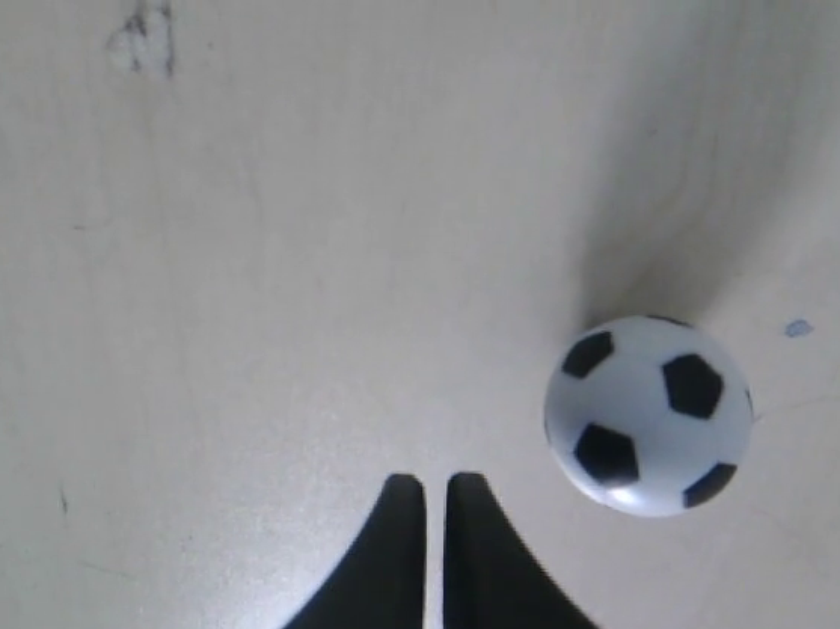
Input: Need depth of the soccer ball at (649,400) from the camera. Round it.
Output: 12 centimeters.
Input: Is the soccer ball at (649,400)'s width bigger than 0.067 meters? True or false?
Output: False.
